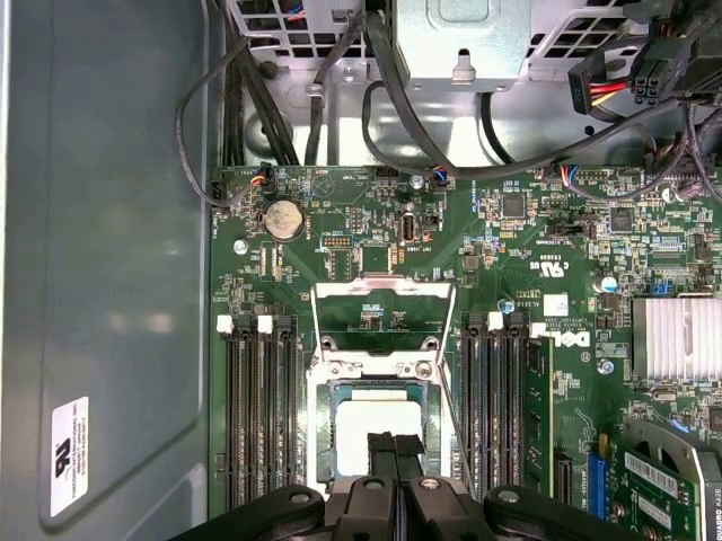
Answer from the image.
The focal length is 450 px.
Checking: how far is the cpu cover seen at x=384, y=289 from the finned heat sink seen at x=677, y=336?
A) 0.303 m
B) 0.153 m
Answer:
B)
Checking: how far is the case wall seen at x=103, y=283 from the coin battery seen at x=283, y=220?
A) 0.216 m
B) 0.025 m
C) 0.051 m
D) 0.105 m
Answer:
D)
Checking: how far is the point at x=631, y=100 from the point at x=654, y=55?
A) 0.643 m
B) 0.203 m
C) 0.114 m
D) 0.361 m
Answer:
C)
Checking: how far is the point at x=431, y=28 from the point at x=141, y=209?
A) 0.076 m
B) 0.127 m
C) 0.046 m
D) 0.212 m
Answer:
B)
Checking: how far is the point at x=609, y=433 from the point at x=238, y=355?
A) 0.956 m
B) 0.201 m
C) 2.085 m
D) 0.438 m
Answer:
B)
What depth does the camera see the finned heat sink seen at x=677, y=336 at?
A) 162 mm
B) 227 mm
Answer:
B)
